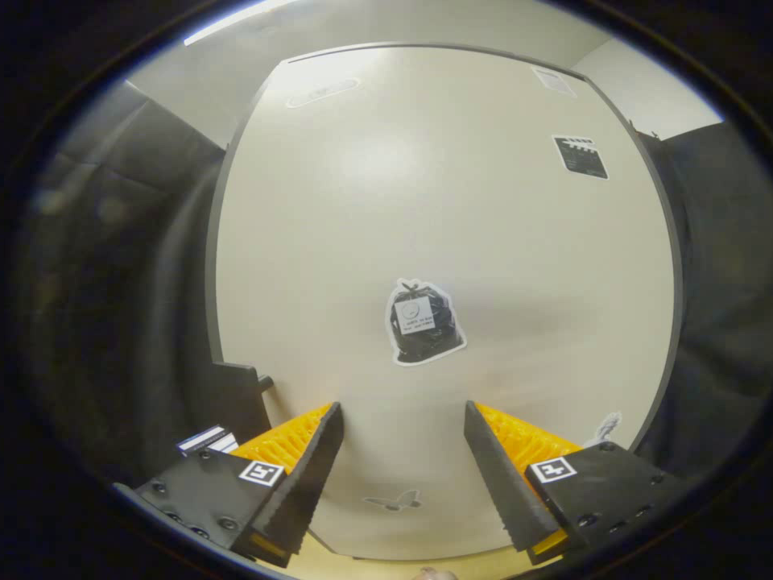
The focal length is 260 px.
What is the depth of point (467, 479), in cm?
13.9
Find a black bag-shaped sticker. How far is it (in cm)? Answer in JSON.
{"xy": [426, 331], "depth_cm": 14.7}
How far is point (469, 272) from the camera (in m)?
0.15
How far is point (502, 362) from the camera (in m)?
0.14
